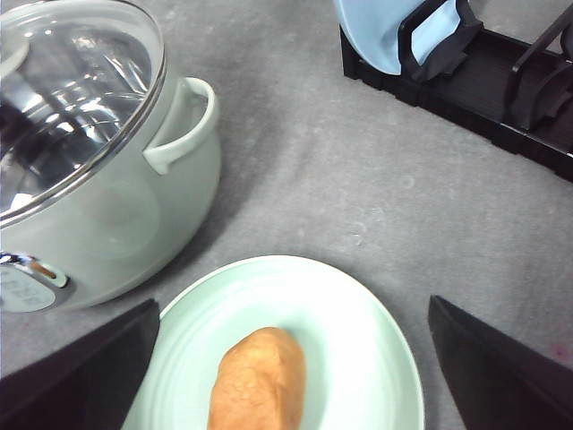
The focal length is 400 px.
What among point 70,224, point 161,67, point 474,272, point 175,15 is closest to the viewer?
point 70,224

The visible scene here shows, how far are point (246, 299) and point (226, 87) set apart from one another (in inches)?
10.53

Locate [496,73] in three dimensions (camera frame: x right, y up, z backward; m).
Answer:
(0.198, 0.137, -0.399)

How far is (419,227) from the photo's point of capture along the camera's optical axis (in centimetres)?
33.5

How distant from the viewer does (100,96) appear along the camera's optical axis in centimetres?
39.7

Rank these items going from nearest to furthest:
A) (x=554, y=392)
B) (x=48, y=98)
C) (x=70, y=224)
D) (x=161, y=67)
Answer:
(x=554, y=392)
(x=70, y=224)
(x=161, y=67)
(x=48, y=98)

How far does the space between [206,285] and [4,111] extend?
0.860 ft

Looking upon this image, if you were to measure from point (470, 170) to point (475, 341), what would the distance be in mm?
289

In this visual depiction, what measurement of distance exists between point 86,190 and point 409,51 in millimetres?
301

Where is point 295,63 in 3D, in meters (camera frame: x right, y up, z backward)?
(0.002, 0.176, -0.475)

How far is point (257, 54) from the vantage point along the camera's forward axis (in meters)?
0.497

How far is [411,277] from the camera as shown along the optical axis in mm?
314

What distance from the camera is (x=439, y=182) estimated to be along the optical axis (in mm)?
355

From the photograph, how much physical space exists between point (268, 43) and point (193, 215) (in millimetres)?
279

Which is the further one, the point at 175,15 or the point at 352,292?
the point at 175,15

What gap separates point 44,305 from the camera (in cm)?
28.7

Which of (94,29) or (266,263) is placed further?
(94,29)

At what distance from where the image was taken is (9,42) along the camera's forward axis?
0.276m

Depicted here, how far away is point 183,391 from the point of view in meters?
0.294

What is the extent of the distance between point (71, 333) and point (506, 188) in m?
0.383

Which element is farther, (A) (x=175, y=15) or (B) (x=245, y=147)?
(A) (x=175, y=15)

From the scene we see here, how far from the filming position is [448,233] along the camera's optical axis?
32.8 cm

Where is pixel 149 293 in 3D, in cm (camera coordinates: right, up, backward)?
(-12.4, -6.8, -34.8)
